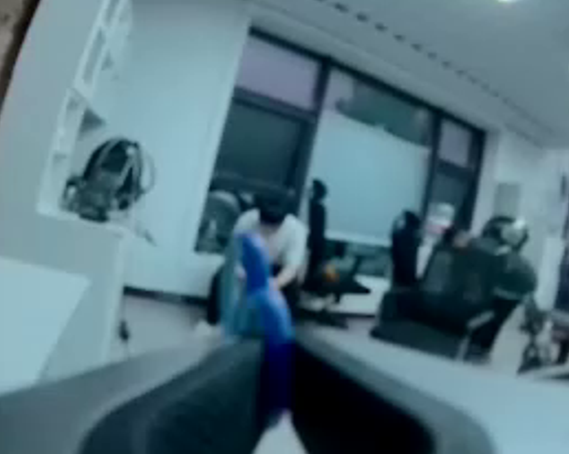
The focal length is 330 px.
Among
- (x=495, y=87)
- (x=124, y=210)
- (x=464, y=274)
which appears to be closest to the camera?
(x=124, y=210)

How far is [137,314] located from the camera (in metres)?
2.193

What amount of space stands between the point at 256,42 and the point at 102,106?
178.0 cm

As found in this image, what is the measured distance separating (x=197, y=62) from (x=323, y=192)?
1467mm

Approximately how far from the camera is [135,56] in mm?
2168

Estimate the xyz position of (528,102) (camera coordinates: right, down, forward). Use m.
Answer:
(3.384, -1.591, 3.760)

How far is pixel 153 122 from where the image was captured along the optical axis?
7.619ft

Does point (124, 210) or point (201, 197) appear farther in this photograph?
point (201, 197)

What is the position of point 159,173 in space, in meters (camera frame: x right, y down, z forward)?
(-0.956, -0.398, 2.405)

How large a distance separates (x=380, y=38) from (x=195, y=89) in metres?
1.994

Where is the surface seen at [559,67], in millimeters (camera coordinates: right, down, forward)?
(2989, -1590, 2704)

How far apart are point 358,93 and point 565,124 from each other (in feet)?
11.808

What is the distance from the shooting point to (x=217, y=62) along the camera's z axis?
8.095 feet

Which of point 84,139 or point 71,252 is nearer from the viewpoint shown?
point 71,252

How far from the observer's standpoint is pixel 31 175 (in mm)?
1054

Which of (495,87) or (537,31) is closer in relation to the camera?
(537,31)

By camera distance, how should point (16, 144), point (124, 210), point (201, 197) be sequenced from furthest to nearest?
point (201, 197) > point (124, 210) > point (16, 144)

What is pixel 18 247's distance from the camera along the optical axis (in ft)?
3.521

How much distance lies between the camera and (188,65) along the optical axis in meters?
2.366

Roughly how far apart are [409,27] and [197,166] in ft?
8.159

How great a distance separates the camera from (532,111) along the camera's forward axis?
3.980 m

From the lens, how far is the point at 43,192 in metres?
1.102

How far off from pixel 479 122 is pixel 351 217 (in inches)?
93.42
